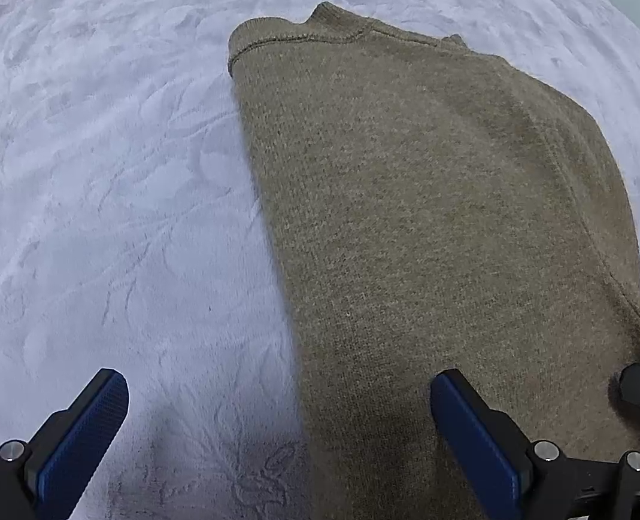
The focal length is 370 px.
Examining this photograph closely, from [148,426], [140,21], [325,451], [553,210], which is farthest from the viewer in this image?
[140,21]

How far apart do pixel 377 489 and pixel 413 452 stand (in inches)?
0.67

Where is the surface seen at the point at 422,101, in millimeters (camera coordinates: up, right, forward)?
(76, 51, 163)

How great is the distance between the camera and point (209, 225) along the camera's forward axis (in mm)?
168

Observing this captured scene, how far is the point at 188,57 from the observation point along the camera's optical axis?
0.673ft

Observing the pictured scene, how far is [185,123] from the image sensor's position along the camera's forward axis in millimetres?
188

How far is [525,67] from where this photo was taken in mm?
237

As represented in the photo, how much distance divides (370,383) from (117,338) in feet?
0.362

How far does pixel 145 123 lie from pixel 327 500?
208mm

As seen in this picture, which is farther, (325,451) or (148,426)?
(148,426)

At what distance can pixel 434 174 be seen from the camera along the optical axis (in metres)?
0.147

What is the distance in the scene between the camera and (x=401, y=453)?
0.354ft

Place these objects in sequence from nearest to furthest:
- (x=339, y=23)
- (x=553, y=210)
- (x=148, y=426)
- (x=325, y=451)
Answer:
(x=325, y=451) < (x=148, y=426) < (x=553, y=210) < (x=339, y=23)

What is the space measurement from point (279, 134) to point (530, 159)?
124mm

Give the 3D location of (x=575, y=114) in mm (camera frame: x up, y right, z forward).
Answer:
(96, 173, 189)

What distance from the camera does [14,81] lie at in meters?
0.187

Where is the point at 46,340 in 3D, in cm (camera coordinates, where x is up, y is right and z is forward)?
(-4.0, -13.4, 14.4)

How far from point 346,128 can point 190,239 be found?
0.087m

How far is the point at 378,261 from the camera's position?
0.426ft

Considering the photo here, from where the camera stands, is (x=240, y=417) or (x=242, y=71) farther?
(x=242, y=71)

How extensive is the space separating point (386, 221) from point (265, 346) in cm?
7.1

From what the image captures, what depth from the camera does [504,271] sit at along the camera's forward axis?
0.457 feet

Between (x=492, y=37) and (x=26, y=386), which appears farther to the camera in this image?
(x=492, y=37)
